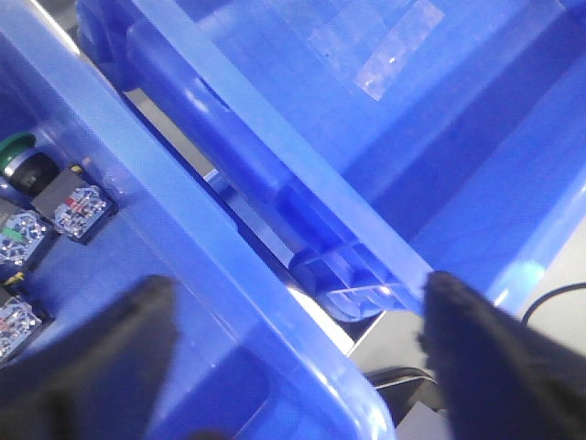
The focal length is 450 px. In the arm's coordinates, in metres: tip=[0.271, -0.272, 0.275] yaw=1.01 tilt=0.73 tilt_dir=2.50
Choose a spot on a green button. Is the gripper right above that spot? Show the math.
Green button: at (18, 151)
Spot straight below the gripper: (263, 355)
Offset right in the picture ≈ -0.169 m
Offset up in the picture ≈ 0.128 m
Picture right, in the arm's axes = (cos(yaw), sin(yaw)) = (cos(1.01), sin(1.01)) = (0.532, 0.847)
Picture up, in the arm's axes = (-sin(yaw), cos(yaw)) = (-0.847, 0.532)
Move = offset right × picture right + offset up × picture up = -0.169 × (0.532, 0.847) + 0.128 × (-0.847, 0.532) = (-0.198, -0.075) m
Goal = tip + move = (0.271, -0.272) + (-0.198, -0.075) = (0.073, -0.347) m
Distance to move = √((-0.198)² + (-0.075)²) = 0.212 m
Lined up (within 0.02 m)? 0.212 ≥ 0.02, so no
